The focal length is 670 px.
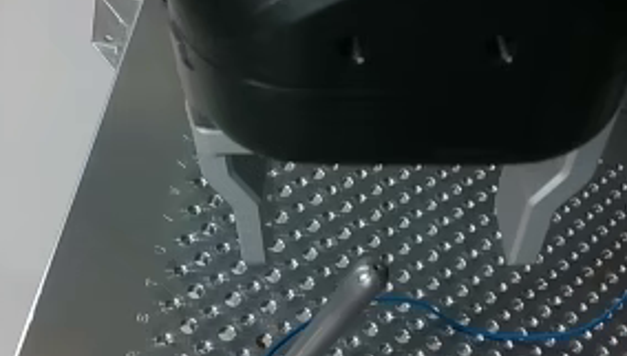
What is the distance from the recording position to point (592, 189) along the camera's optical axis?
0.512 metres

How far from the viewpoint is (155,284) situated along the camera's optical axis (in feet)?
1.154

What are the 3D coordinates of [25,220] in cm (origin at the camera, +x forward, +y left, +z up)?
(35.2, 14.8, -2.2)

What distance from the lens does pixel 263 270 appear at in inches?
14.84

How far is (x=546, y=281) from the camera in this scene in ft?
1.445

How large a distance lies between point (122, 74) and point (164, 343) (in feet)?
0.579

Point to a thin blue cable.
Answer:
(526,334)

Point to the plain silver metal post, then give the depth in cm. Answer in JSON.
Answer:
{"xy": [316, 346], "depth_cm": 24.3}

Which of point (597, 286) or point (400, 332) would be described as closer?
point (400, 332)

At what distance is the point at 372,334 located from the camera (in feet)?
1.244

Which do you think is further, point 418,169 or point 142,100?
point 418,169

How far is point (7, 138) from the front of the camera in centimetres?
37.8

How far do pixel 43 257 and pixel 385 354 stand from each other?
0.617ft

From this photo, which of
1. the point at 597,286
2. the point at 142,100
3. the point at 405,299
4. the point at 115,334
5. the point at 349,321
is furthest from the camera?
the point at 597,286

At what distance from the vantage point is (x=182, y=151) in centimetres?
40.6

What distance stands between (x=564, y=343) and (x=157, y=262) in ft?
0.838

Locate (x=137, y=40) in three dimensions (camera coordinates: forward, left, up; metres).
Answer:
(0.444, 0.113, 0.088)

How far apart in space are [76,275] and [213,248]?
0.237 ft

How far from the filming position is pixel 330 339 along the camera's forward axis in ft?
0.782
